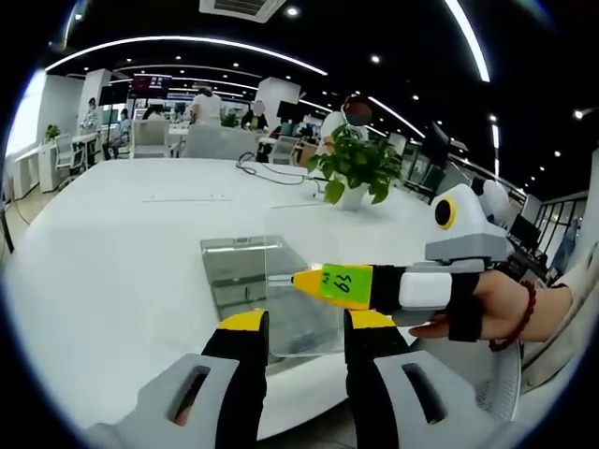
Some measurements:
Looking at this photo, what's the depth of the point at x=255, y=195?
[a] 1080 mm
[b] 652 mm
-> b
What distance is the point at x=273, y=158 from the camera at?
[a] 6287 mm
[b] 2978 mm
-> b
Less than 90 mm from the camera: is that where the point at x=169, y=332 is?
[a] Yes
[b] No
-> b
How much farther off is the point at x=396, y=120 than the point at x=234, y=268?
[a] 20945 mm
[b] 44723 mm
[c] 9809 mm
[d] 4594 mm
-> d
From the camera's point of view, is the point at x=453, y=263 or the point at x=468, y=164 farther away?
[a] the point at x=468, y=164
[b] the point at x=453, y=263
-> a
